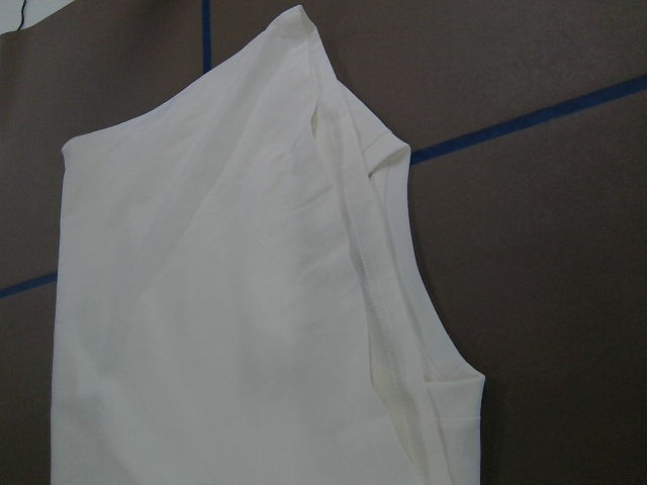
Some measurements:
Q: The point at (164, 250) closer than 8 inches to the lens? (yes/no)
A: No.
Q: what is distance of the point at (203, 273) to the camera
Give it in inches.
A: 15.0 inches.
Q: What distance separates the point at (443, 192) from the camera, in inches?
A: 12.6 inches.
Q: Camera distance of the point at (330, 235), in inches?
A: 13.4 inches.
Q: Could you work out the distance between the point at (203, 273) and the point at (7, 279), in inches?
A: 10.2 inches.
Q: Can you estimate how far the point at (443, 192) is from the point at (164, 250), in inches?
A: 9.5 inches.
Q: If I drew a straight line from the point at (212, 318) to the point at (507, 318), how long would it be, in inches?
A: 8.4 inches.
